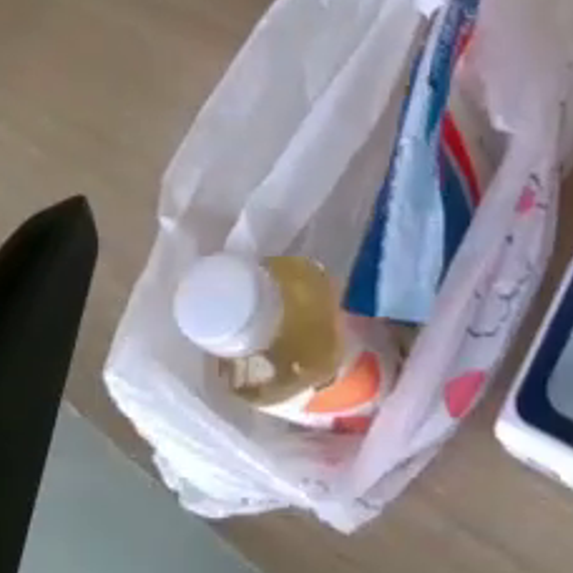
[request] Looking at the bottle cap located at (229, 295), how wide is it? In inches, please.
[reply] 1.7 inches.
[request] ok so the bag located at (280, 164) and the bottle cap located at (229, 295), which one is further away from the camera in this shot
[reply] The bag.
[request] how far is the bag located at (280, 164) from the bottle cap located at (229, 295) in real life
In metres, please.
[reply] 0.182 metres.
